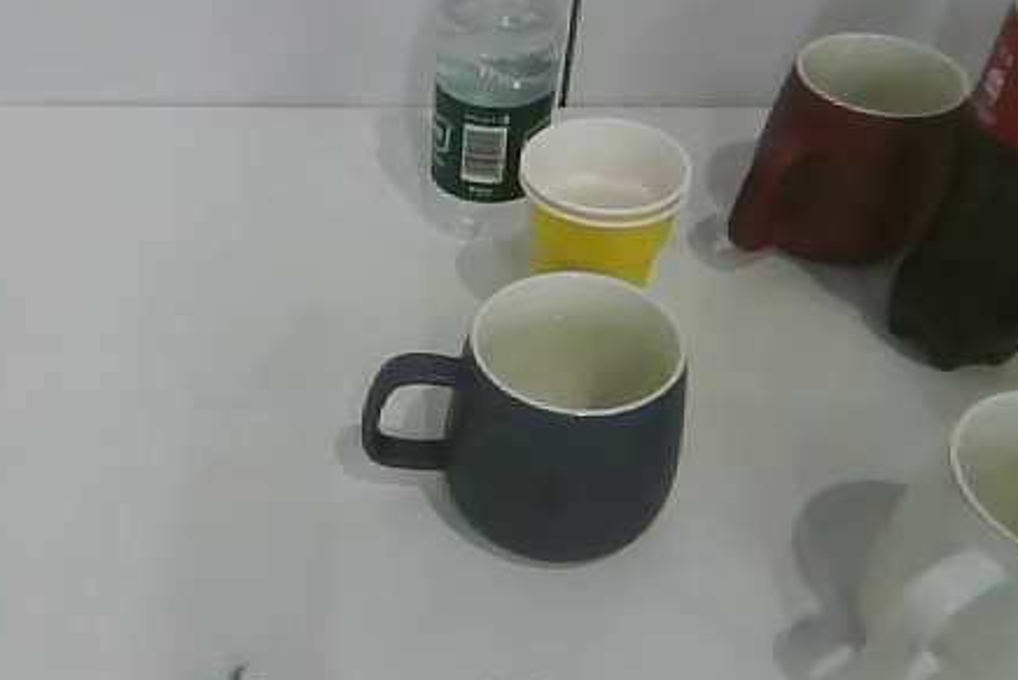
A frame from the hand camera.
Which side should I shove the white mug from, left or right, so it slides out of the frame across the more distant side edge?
right
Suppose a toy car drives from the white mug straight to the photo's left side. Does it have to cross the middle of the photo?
yes
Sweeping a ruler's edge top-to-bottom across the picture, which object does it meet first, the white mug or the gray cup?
the gray cup
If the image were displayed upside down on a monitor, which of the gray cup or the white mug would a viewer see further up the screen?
the white mug
